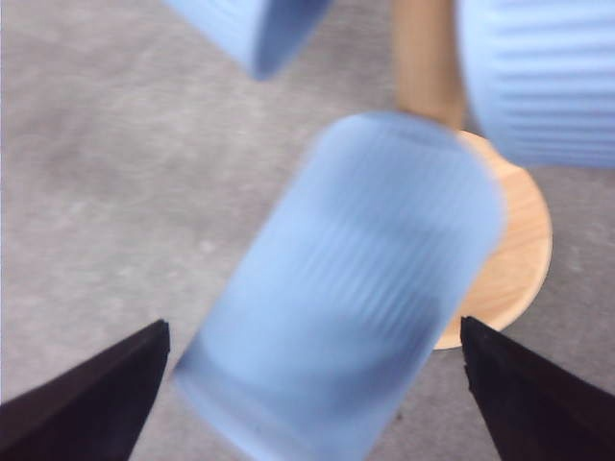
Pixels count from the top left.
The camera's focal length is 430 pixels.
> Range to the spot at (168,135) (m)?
roughly 0.358 meters
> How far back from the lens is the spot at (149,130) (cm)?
roughly 36.4 centimeters
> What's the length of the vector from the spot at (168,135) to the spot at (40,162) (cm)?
roughly 11.9 centimeters
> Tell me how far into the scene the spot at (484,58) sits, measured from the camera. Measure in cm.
roughly 8.4 centimeters
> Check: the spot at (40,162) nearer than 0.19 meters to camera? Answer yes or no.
no
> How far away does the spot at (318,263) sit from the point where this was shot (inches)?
roughly 4.6 inches
